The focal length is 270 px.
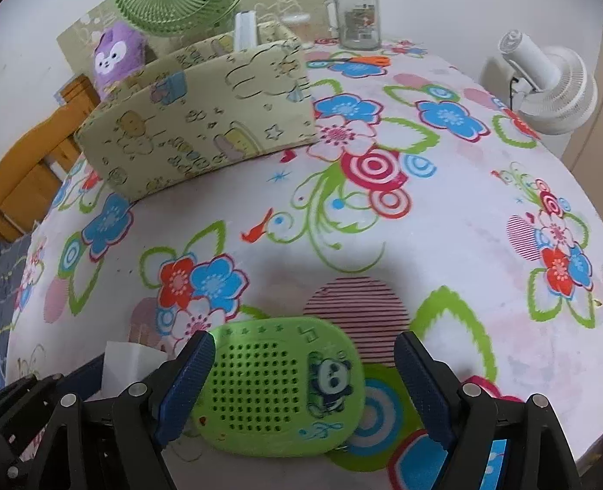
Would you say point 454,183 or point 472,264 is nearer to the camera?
point 472,264

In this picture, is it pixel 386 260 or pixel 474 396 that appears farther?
pixel 386 260

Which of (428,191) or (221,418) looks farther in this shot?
(428,191)

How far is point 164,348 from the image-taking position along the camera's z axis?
0.469 feet

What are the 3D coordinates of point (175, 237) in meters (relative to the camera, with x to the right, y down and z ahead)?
(-0.097, -0.007, 0.190)

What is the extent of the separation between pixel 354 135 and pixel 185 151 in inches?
5.70

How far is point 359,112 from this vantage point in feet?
0.801

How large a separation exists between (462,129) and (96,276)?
0.373m

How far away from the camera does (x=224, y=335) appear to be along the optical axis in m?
0.134

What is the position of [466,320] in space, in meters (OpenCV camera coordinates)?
(0.091, 0.040, 0.123)

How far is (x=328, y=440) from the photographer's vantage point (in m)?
0.097

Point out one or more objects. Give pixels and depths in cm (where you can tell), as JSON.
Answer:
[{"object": "white box", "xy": [129, 356], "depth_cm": 10.8}, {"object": "glass jar", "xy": [358, 14]}]

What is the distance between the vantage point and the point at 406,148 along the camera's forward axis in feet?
0.667

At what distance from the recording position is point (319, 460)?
9.8 cm

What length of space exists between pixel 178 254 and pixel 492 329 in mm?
212

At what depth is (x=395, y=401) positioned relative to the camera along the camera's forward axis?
0.109 m

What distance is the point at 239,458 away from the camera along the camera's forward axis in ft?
0.336

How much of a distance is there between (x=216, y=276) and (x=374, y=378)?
0.368ft
